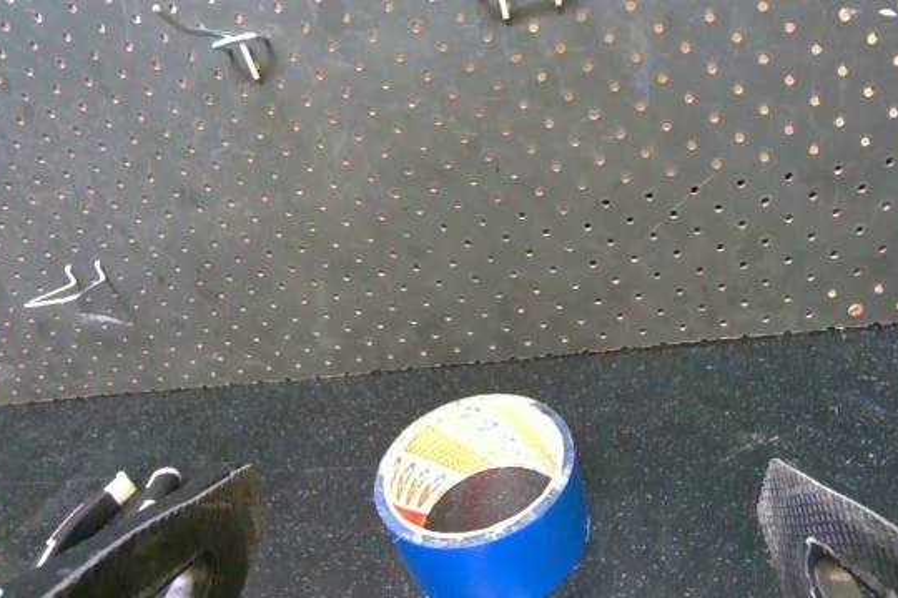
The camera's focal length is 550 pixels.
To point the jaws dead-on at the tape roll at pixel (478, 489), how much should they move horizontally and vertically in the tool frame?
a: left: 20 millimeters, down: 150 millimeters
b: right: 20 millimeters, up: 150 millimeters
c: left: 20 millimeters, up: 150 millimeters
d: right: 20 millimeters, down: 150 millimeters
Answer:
a
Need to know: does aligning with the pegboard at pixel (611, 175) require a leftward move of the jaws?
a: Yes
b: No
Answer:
b
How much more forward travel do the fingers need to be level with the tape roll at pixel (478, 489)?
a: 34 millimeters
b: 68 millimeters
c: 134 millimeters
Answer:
c
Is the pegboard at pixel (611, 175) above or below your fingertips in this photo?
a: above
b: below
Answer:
a
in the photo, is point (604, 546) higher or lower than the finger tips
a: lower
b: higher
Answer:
a
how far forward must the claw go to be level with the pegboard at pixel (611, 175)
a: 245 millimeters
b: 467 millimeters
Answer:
a
